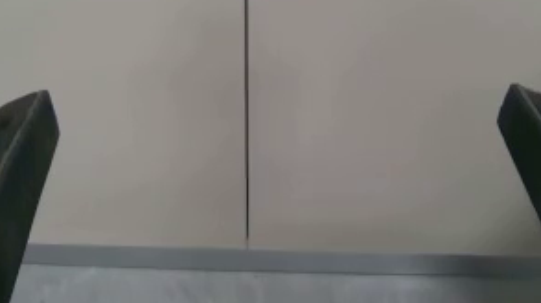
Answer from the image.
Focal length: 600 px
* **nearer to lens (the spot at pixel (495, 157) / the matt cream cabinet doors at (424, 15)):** The matt cream cabinet doors at (424, 15).
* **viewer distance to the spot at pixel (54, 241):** 785 mm.
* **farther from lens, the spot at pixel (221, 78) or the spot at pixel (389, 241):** The spot at pixel (389, 241).
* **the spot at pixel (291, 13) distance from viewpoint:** 581 mm.
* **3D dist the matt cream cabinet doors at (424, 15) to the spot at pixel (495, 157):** 210 mm.
